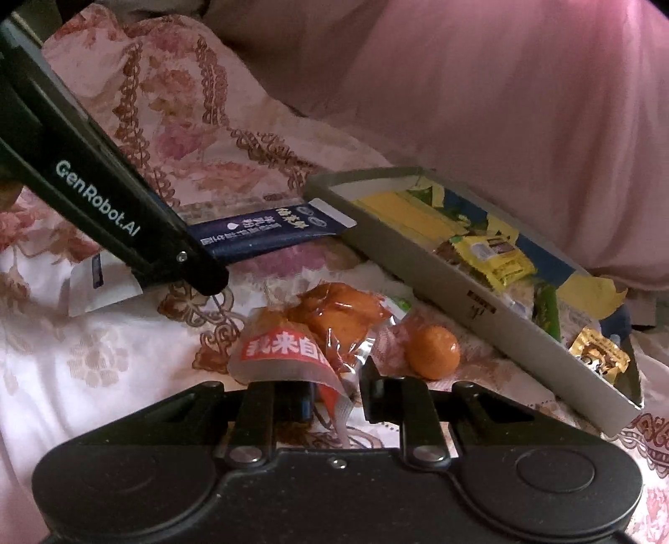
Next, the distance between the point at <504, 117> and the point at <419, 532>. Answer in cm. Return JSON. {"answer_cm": 63.8}
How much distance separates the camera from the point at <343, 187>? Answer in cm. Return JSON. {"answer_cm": 31.9}
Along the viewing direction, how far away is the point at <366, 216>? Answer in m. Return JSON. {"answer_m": 0.240}
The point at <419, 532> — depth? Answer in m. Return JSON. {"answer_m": 0.037}
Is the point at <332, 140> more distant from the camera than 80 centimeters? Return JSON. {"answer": false}
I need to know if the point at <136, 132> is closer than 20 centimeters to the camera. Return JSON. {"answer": false}
